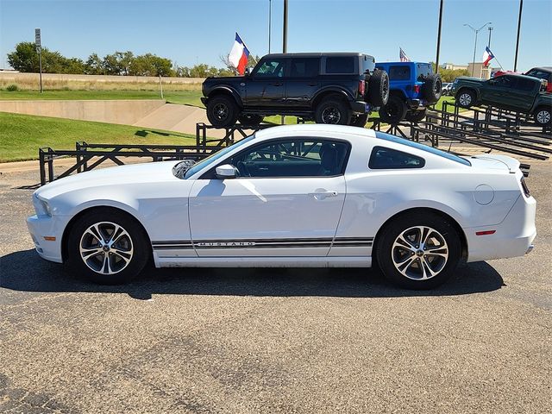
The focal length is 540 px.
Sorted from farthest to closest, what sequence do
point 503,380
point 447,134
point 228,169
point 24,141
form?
point 24,141
point 447,134
point 228,169
point 503,380

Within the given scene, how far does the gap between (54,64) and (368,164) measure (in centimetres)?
8079

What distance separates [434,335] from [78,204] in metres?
3.30

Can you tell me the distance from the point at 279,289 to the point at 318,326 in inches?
35.5

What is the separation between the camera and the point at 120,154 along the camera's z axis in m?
10.1

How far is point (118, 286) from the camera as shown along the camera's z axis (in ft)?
16.7

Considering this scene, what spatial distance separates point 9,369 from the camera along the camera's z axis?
3.54 meters

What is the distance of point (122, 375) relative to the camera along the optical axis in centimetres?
348

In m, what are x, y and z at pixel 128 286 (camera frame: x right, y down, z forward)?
(-1.39, 0.75, 5.10)

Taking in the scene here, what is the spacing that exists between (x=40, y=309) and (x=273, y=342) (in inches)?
80.9

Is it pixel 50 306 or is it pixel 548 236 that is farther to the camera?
pixel 548 236

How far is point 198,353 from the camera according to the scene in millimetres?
3783

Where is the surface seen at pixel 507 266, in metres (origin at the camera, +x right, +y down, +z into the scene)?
(2.51, 0.64, 5.88)

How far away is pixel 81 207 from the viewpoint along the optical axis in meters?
5.03

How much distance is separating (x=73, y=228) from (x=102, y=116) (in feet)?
82.3

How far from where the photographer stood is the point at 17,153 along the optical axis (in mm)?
14789

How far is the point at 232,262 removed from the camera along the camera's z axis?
16.6 feet

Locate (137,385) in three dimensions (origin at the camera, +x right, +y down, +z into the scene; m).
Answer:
(-0.86, 1.10, 3.36)

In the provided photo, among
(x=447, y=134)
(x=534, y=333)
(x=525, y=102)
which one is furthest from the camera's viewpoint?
(x=525, y=102)

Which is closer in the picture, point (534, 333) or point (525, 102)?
point (534, 333)

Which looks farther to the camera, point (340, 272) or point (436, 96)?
point (436, 96)

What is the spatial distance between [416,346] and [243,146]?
7.92 ft

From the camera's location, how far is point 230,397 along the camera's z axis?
3.23 m
